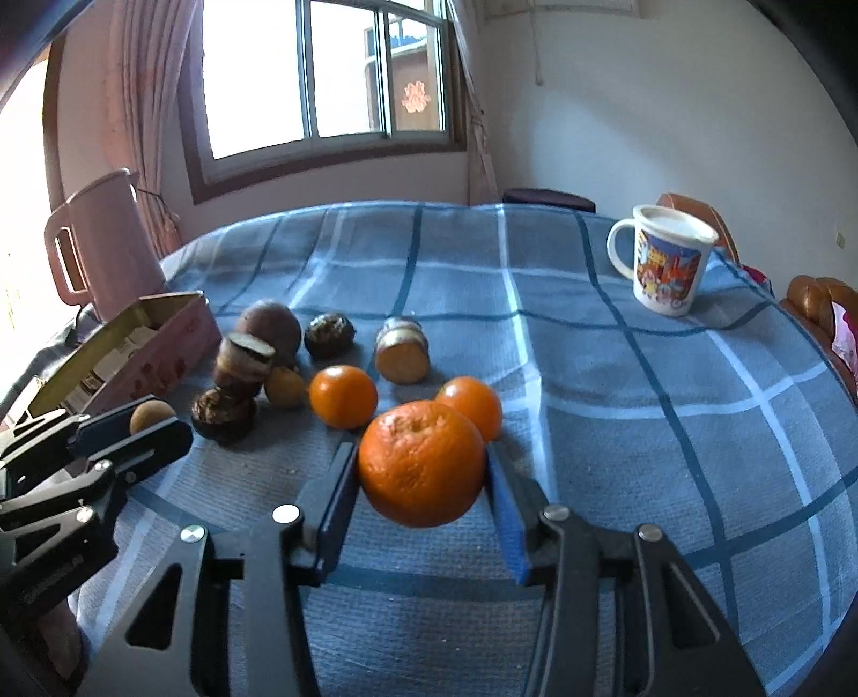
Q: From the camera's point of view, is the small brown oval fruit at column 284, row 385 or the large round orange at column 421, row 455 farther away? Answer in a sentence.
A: For the large round orange at column 421, row 455 versus the small brown oval fruit at column 284, row 385, the deeper object is the small brown oval fruit.
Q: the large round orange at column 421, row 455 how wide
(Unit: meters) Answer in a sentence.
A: For the large round orange at column 421, row 455, the width is 0.042 meters.
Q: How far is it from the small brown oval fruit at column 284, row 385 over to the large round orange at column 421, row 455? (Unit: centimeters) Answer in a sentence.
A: The small brown oval fruit at column 284, row 385 and the large round orange at column 421, row 455 sit about 12.2 centimeters from each other.
